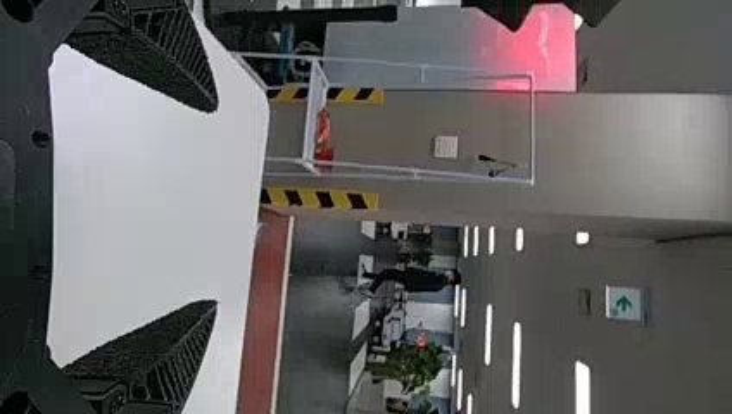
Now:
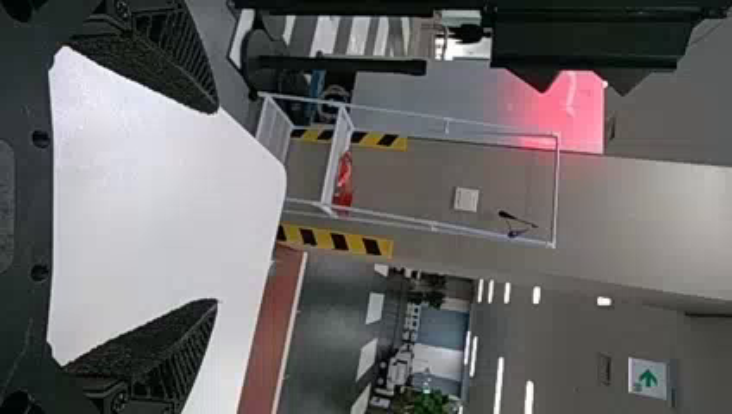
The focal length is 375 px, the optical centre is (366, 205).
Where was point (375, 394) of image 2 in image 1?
[372, 351]
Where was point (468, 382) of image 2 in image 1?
[460, 332]
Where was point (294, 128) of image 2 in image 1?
[268, 89]
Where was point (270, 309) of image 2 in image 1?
[262, 273]
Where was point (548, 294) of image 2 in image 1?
[529, 235]
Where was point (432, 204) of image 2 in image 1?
[413, 154]
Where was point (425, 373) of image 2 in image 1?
[418, 328]
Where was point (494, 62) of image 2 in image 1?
[465, 3]
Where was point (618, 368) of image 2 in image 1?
[597, 298]
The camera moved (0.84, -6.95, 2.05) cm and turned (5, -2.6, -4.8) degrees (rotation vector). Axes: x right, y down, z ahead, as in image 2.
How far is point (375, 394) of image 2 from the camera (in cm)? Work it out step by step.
Match in image 1: (372, 351)
Lens distortion: small
Without the rotation = (372, 351) rotated by (-5, 2.6, 4.8) degrees = (375, 391)
Disparity in y = 391 - 394 = -3 px, too small to triangulate
Depth: about 865.9 cm
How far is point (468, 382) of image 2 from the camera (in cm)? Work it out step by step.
Match in image 1: (460, 332)
Lens distortion: small
Without the rotation = (460, 332) rotated by (-5, 2.6, 4.8) degrees = (469, 380)
Disparity in y = 380 - 382 = -2 px, too small to triangulate
Depth: about 1123.7 cm
